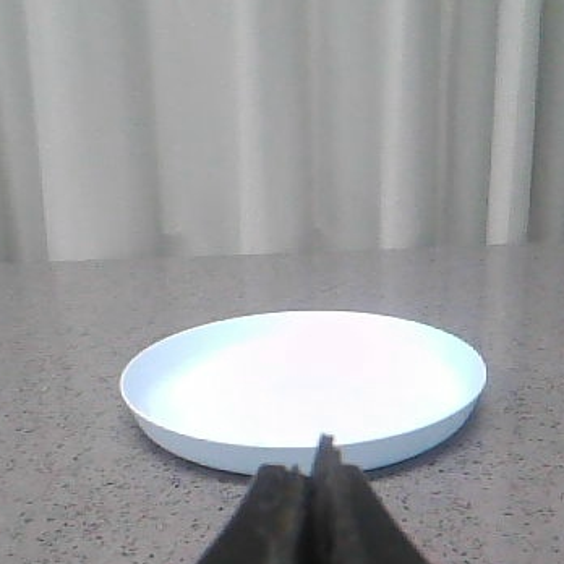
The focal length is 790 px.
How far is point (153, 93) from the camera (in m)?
0.72
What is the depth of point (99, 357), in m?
0.49
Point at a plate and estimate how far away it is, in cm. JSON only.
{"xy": [305, 386], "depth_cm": 43.4}
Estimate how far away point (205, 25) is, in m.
0.69
